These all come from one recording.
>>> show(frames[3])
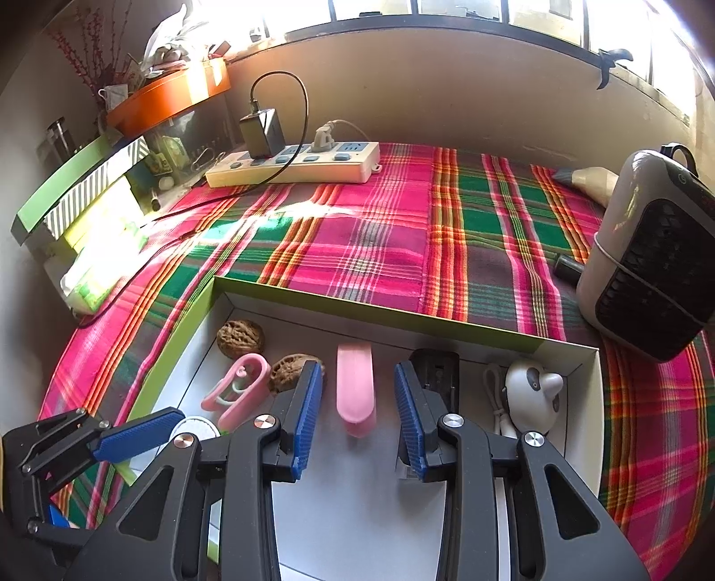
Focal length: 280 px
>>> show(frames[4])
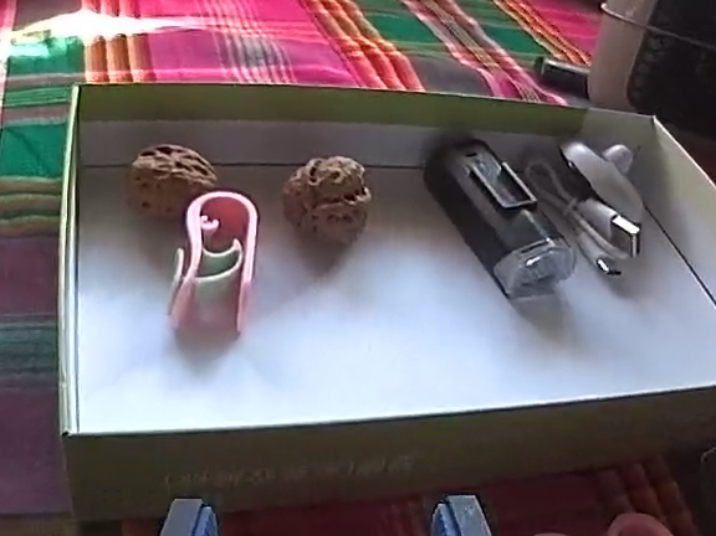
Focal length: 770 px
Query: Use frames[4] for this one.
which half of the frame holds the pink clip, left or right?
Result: left
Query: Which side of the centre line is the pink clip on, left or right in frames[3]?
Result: left
